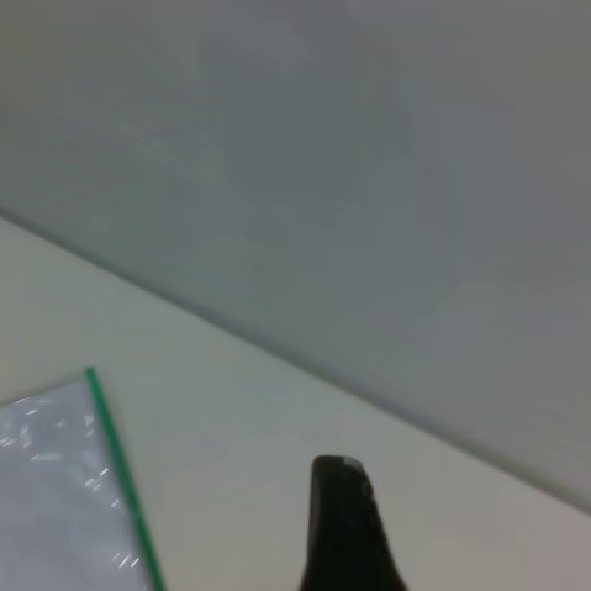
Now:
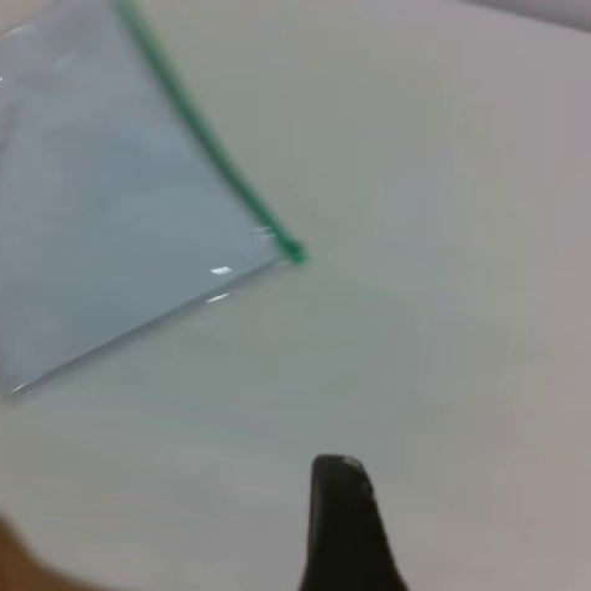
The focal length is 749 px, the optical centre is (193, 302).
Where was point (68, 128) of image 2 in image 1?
[13, 539]
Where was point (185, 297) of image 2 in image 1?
out of view
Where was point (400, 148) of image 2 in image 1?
out of view
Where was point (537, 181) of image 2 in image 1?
out of view
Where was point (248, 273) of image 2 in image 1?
out of view
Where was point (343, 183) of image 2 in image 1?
out of view
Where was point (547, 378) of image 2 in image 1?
out of view
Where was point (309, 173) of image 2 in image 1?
out of view
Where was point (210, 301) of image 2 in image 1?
out of view
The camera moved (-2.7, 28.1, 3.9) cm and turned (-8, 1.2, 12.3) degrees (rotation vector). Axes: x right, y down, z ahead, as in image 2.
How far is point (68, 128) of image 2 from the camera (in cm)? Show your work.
In image 1: (13, 539)
Lens distortion: small
Without the rotation = (13, 539) rotated by (8, -1.2, -12.3) degrees = (45, 463)
Disparity in y = 463 - 128 = 335 px
Pixels from centre = 463 - 302 = 161 px
Depth = (focal length × move down - pixels from centre × move ahead) / disparity = (749 × 28.1 - 161 × 3.9) / 335 = (21046.9 - 627.9) / 335 = 20419 / 335 = 61.0 cm
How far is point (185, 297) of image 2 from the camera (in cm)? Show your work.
In image 1: out of view, so can't triangulate
Depth ≈ 54.1 cm
